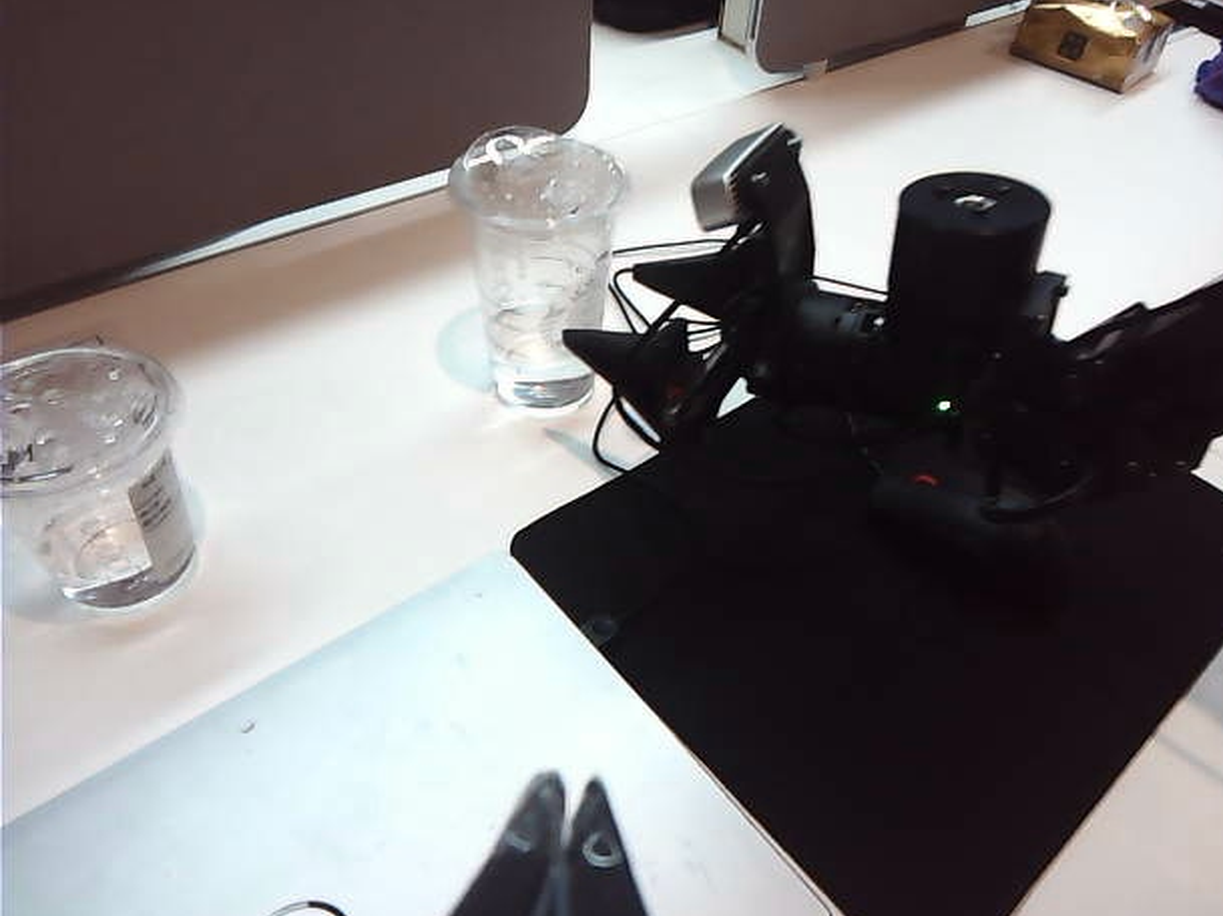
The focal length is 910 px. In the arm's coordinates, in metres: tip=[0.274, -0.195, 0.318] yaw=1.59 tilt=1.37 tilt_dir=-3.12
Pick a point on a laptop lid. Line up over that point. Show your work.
Laptop lid: pixel (364, 768)
Where the gripper would land: below the picture
Offset right in the picture ≈ -0.108 m
Offset up in the picture ≈ 0.152 m
Picture right, in the arm's axes = (cos(yaw), sin(yaw)) = (cos(1.59), sin(1.59)) = (-0.019, 1.000)
Picture up, in the arm's axes = (-sin(yaw), cos(yaw)) = (-1.000, -0.019)
Move = offset right × picture right + offset up × picture up = -0.108 × (-0.019, 1.000) + 0.152 × (-1.000, -0.019) = (-0.150, -0.111) m
New position = tip + move = (0.274, -0.195) + (-0.150, -0.111) = (0.124, -0.306) m
Distance to move = √((-0.150)² + (-0.111)²) = 0.187 m
Lined up already (within 0.02 m)? 0.187 ≥ 0.02, so no
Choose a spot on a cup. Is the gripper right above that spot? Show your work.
Cup: pixel (537, 264)
Where the gripper would land: below the picture
Offset right in the picture ≈ -0.056 m
Offset up in the picture ≈ 0.377 m
Picture right, in the arm's axes = (cos(yaw), sin(yaw)) = (cos(1.59), sin(1.59)) = (-0.019, 1.000)
Picture up, in the arm's axes = (-sin(yaw), cos(yaw)) = (-1.000, -0.019)
Move = offset right × picture right + offset up × picture up = -0.056 × (-0.019, 1.000) + 0.377 × (-1.000, -0.019) = (-0.376, -0.063) m
New position = tip + move = (0.274, -0.195) + (-0.376, -0.063) = (-0.102, -0.258) m
Distance to move = √((-0.376)² + (-0.063)²) = 0.381 m
Lined up (within 0.02 m)? 0.381 ≥ 0.02, so no
